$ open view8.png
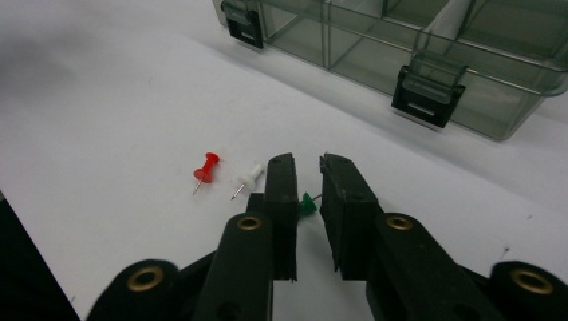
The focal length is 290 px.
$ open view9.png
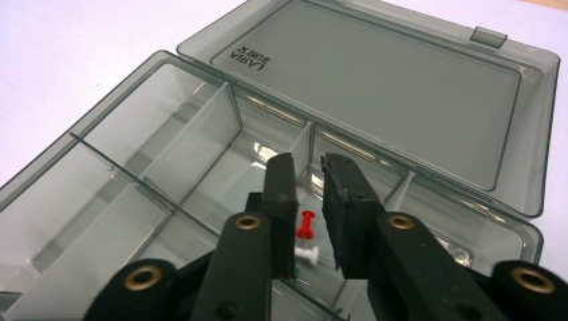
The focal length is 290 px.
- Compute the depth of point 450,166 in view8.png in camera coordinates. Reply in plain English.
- Looks like 12.9 cm.
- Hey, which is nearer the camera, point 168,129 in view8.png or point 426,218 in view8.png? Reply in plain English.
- It's point 426,218 in view8.png.
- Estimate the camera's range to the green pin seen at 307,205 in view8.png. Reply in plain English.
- 12.4 cm or so.
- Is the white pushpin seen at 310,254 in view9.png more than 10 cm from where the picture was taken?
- Yes
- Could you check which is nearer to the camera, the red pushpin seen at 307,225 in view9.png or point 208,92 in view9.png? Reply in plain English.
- The red pushpin seen at 307,225 in view9.png is the nearer one.
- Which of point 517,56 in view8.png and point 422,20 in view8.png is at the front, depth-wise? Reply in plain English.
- Point 517,56 in view8.png, it seems.
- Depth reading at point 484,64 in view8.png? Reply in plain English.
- Maybe 10.8 cm.
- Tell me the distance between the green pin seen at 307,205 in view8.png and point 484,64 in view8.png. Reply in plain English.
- Roughly 8.6 cm in a straight line.
